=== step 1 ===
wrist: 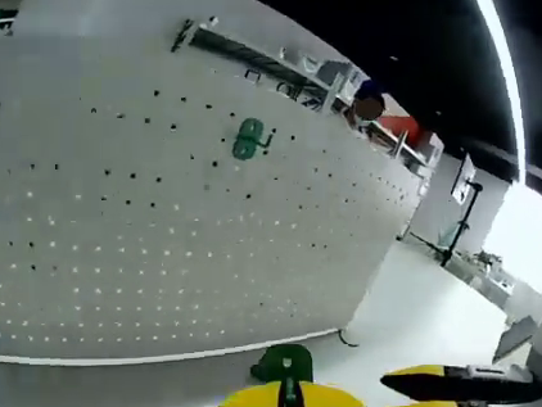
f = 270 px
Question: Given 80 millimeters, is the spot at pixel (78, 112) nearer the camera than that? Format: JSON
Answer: {"value": false}

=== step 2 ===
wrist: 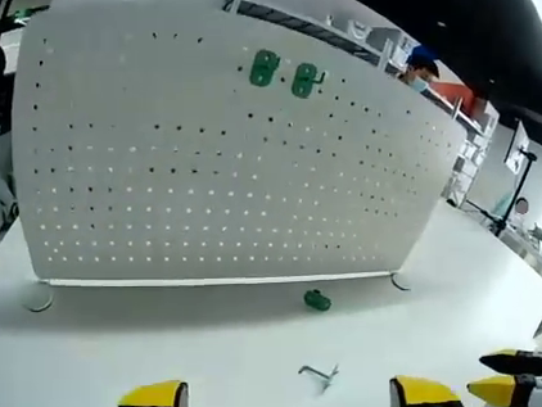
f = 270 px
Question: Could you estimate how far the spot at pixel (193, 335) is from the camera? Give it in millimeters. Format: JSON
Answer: {"value_mm": 307}

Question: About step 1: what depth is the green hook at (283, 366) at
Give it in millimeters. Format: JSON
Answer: {"value_mm": 113}

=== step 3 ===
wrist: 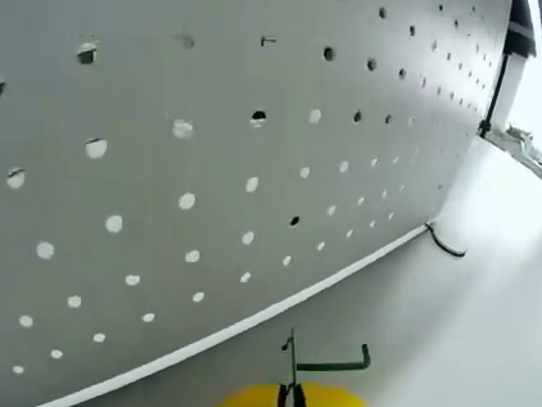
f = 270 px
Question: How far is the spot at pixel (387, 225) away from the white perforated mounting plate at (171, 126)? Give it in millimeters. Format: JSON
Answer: {"value_mm": 185}

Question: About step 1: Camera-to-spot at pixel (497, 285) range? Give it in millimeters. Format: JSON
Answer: {"value_mm": 2170}

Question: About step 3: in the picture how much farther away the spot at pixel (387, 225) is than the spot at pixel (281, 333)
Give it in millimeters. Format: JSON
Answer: {"value_mm": 47}

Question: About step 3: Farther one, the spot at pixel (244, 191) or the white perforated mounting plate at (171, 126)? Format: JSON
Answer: {"value": "spot at pixel (244, 191)"}

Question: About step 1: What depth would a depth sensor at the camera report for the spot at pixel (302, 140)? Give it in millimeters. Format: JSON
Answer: {"value_mm": 310}

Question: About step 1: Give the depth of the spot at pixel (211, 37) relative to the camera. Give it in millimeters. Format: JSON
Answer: {"value_mm": 2074}

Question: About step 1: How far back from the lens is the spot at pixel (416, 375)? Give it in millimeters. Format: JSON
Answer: {"value_mm": 138}

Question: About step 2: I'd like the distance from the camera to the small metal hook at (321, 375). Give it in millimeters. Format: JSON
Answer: {"value_mm": 289}

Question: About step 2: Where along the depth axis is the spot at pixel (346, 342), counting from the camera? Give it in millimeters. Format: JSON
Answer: {"value_mm": 354}

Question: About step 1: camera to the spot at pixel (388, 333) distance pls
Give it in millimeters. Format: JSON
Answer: {"value_mm": 590}

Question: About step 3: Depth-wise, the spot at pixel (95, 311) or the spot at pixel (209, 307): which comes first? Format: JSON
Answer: {"value": "spot at pixel (95, 311)"}

